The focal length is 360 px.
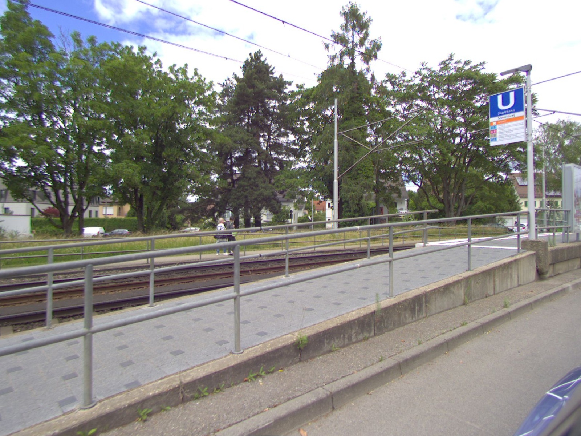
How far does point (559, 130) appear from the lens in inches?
1888

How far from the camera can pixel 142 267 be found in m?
11.6

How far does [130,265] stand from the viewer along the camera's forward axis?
11.5 meters

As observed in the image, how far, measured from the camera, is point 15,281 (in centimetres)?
899

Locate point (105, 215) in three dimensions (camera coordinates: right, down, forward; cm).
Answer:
(-3581, -52, 6760)

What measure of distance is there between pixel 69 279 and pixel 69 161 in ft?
39.8

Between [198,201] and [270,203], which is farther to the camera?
[198,201]

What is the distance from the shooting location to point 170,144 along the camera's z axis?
2685 centimetres

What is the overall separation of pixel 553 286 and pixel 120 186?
27.0 metres

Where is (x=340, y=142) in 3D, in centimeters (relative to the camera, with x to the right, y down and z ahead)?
(382, -559, 2801)

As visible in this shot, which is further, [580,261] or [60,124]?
[60,124]

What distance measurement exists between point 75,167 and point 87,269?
1287cm

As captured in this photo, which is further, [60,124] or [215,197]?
[215,197]

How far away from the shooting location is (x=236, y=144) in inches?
1245

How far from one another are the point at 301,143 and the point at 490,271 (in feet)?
114

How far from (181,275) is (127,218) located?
49.6 m

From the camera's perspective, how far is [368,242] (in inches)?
909

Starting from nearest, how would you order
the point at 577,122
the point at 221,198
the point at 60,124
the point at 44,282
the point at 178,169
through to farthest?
the point at 44,282
the point at 60,124
the point at 178,169
the point at 221,198
the point at 577,122

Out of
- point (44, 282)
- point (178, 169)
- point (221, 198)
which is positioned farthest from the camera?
point (221, 198)

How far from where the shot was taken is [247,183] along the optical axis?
105 ft

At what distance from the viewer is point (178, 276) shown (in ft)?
31.9

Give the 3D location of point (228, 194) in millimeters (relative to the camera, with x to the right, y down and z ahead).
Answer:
(-5955, -2179, 34069)

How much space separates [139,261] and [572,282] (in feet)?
40.0
